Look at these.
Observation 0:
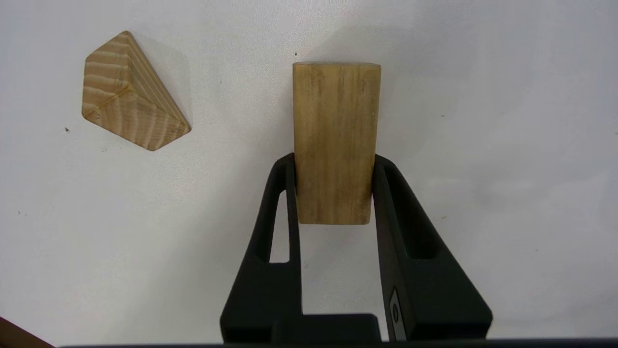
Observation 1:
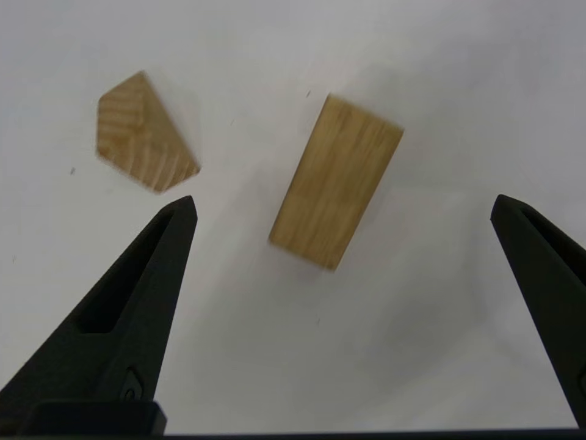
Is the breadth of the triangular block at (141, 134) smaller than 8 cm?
yep
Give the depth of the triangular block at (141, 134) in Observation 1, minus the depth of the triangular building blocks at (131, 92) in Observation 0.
3.5 cm
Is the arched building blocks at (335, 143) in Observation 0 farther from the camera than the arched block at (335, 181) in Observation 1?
nope
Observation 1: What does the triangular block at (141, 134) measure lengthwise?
4.7 cm
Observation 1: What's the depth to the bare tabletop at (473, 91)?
15.5 cm
